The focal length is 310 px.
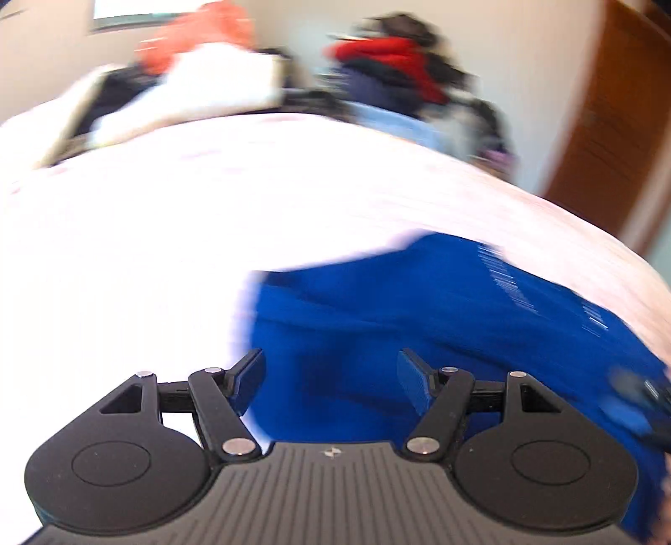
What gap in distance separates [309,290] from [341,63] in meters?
1.816

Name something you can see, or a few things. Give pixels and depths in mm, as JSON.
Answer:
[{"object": "bed", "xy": [209, 209], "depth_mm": 333}]

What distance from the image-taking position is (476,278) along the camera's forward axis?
322 mm

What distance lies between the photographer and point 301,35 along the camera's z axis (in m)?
2.037

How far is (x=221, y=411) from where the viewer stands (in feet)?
0.241

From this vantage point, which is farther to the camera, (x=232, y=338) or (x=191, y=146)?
(x=191, y=146)

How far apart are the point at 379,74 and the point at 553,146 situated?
1452mm

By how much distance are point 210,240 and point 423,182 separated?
0.378 m

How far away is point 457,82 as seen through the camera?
1.589 meters

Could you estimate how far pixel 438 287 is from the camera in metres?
0.296

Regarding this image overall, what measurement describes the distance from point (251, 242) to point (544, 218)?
1.922 feet

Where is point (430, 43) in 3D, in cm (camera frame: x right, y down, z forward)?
(60.5, -145.0, 147.2)

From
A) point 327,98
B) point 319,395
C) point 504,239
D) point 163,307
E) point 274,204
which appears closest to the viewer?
point 319,395

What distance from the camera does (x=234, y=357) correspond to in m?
0.210

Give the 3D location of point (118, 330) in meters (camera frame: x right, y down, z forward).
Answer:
(-0.164, 0.040, 0.200)

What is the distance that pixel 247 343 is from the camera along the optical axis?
22.0cm

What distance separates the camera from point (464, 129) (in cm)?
162.7

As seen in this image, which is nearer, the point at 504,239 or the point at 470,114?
the point at 504,239
